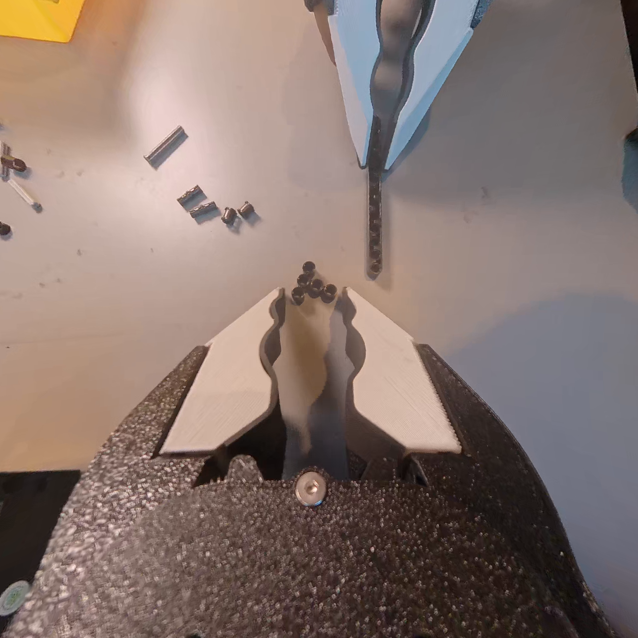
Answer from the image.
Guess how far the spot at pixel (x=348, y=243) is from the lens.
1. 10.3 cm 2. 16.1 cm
2
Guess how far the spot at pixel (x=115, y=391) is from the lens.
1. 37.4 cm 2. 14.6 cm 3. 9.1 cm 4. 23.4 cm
2
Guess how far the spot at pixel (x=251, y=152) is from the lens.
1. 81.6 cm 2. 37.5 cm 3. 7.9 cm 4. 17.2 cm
4
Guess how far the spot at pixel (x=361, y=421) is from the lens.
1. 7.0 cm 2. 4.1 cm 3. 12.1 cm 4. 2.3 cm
1
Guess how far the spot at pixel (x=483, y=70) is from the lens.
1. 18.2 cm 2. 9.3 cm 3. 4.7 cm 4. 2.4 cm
1
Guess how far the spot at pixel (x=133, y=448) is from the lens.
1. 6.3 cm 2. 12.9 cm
1
